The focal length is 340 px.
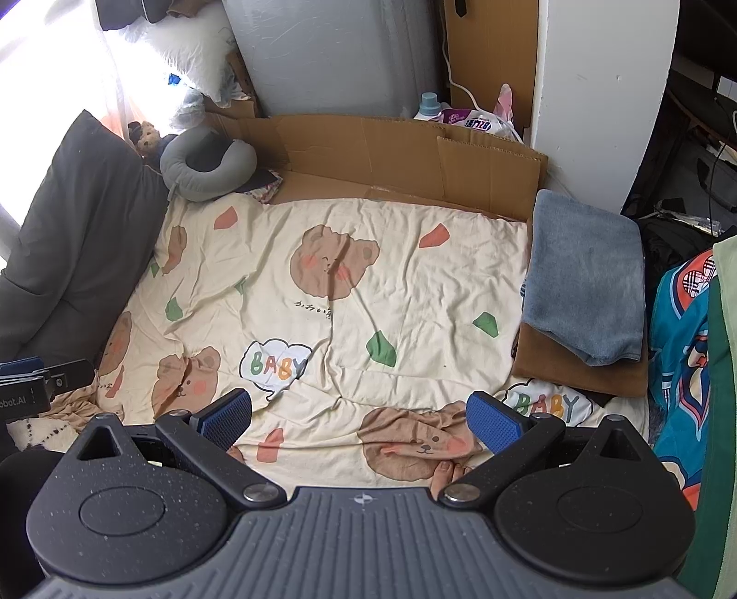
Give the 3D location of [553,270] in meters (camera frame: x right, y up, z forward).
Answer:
(0.299, 0.077, 0.501)

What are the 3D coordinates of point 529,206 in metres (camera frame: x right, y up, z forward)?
(0.354, 0.251, 0.683)

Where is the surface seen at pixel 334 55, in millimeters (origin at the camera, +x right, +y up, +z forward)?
(-86, 610, 619)

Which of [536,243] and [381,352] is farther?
[381,352]

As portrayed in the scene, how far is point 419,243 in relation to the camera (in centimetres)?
76.0

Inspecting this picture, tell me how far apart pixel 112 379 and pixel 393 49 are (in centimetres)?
108.2

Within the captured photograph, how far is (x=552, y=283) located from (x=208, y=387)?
26.97 inches

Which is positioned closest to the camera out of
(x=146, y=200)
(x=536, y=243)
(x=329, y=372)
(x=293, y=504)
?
(x=293, y=504)

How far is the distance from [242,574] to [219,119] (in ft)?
3.66

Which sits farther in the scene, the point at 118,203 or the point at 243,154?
the point at 243,154

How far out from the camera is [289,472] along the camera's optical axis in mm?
549

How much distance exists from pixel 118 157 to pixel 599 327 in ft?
3.92

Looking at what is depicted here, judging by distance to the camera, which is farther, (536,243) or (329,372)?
(329,372)

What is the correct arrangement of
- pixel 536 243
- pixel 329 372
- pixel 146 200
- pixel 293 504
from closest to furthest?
1. pixel 293 504
2. pixel 536 243
3. pixel 329 372
4. pixel 146 200

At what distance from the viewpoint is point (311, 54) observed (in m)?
0.63

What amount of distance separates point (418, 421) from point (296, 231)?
0.55 meters

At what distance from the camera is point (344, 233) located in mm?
809

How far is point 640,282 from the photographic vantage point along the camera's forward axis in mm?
477

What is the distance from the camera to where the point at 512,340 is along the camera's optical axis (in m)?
0.61

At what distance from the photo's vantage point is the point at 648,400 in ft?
1.64

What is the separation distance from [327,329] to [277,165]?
2.051 ft

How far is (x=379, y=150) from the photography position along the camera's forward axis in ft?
2.55

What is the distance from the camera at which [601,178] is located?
55.2 cm
